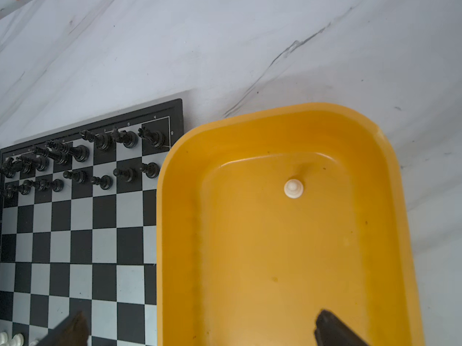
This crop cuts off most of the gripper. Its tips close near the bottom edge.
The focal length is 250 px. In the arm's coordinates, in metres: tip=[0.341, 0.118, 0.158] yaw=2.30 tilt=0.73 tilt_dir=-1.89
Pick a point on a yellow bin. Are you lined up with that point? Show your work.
Yellow bin: pixel (172, 243)
Where the gripper would land if it went straight down: (259, 266)
Offset right in the image ≈ -0.064 m
Offset up in the image ≈ 0.021 m
Image right, in the arm's axes = (cos(yaw), sin(yaw)) = (cos(2.30), sin(2.30)) = (-0.666, 0.746)
Image up, in the arm's axes = (-sin(yaw), cos(yaw)) = (-0.746, -0.666)
Move = offset right * image right + offset up * image up = -0.064 * (-0.666, 0.746) + 0.021 * (-0.746, -0.666) = (0.027, -0.062) m
Goal = tip + move = (0.341, 0.118) + (0.027, -0.062) = (0.368, 0.056) m
Distance to move = sqrt(0.027^2 + (-0.062)^2) = 0.068 m
Lined up (within 0.02 m)? 0.068 >= 0.02, so no
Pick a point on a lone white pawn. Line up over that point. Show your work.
Lone white pawn: pixel (293, 188)
Where the gripper would land if it went straight down: (259, 266)
Offset right in the image ≈ 0.033 m
Offset up in the image ≈ 0.064 m
Image right, in the arm's axes = (cos(yaw), sin(yaw)) = (cos(2.30), sin(2.30)) = (-0.666, 0.746)
Image up, in the arm's axes = (-sin(yaw), cos(yaw)) = (-0.746, -0.666)
Move = offset right * image right + offset up * image up = 0.033 * (-0.666, 0.746) + 0.064 * (-0.746, -0.666) = (-0.070, -0.018) m
Goal = tip + move = (0.341, 0.118) + (-0.070, -0.018) = (0.271, 0.100) m
Distance to move = sqrt((-0.070)^2 + (-0.018)^2) = 0.072 m
Lined up already (within 0.02 m)? 0.072 >= 0.02, so no
